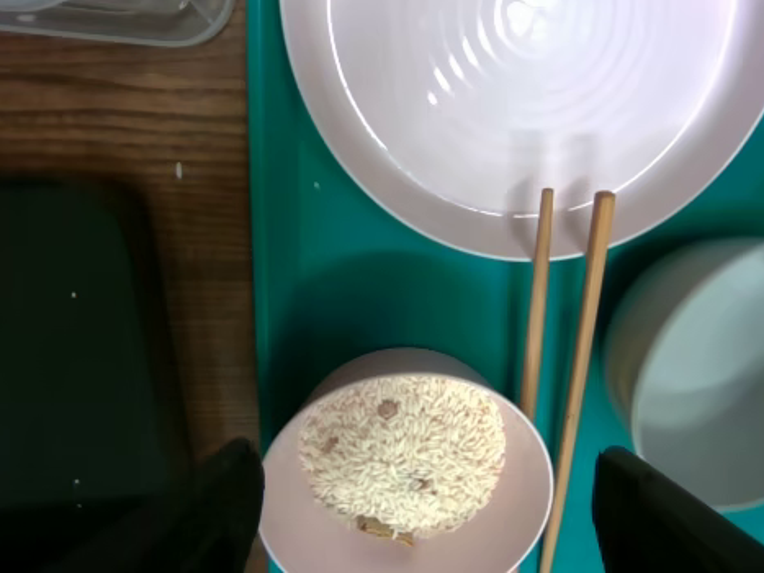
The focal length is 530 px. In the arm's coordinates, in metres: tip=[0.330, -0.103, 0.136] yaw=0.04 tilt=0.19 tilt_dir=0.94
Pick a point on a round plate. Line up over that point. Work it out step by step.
Round plate: pixel (496, 90)
Spot straight below the gripper: (389, 261)
Offset right in the picture ≈ 0.042 m
Offset up in the picture ≈ 0.069 m
Picture right, in the arm's axes = (cos(yaw), sin(yaw)) = (cos(0.04), sin(0.04)) = (0.999, 0.040)
Picture up, in the arm's axes = (-sin(yaw), cos(yaw)) = (-0.040, 0.999)
Move = offset right × picture right + offset up × picture up = 0.042 × (0.999, 0.040) + 0.069 × (-0.040, 0.999) = (0.039, 0.071) m
Goal = tip + move = (0.330, -0.103) + (0.039, 0.071) = (0.369, -0.032) m
Distance to move = √(0.039² + 0.071²) = 0.081 m
Lined up to begin with (within 0.02 m)? 0.081 ≥ 0.02, so no
